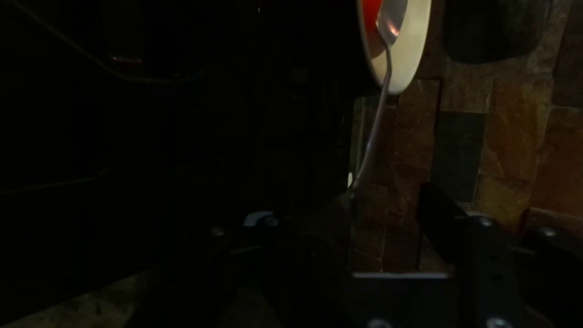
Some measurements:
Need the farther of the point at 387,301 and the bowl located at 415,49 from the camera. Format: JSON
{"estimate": "bowl located at 415,49"}
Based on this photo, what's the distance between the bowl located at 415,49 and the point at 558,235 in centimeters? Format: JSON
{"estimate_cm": 14.1}
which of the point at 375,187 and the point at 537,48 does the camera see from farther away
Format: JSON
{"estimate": "point at 375,187"}
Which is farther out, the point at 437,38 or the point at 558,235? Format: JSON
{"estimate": "point at 437,38"}
